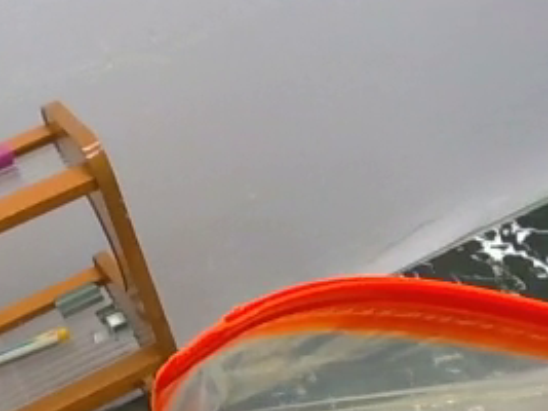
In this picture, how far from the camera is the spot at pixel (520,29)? 80.3 centimeters
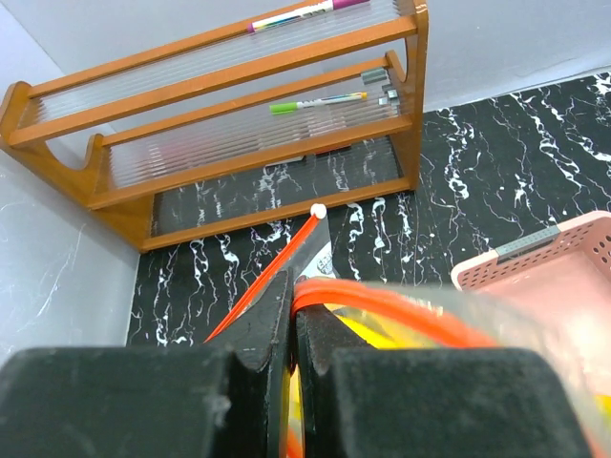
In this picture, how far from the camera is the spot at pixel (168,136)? 59.0 centimeters
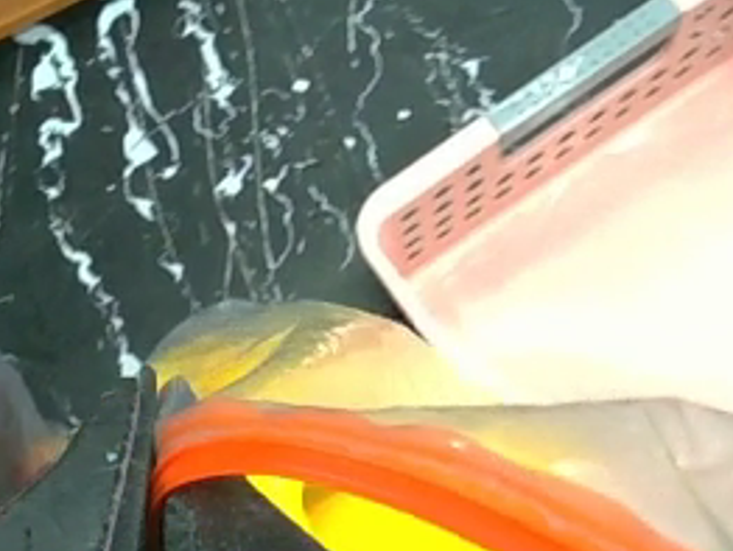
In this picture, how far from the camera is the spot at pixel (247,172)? 49.7 centimeters
